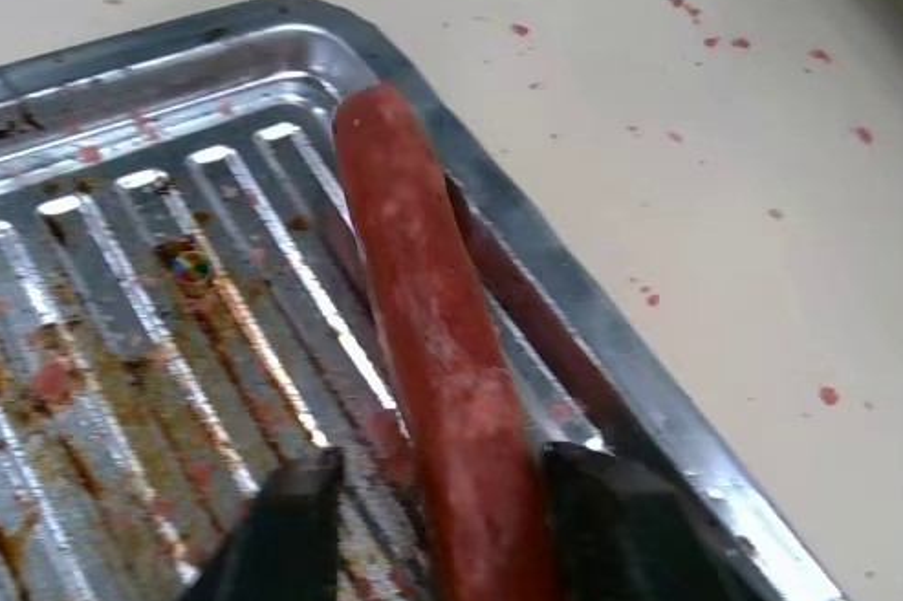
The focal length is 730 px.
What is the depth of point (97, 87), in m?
0.12
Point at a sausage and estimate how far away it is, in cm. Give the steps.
Position in the image: (444, 415)
Edge pixels: (401, 407), (513, 381)
Apparent span = √((513 − 401)² + (407 − 381)²) = 115 px
Real span ≈ 1.6 cm
Distance = focal length × real span ÷ apparent span = 730 × 1.6 ÷ 115 = 10.2 cm
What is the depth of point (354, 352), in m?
0.12
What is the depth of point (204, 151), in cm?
12.4
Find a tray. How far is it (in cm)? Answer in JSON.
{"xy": [59, 576], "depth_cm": 9.4}
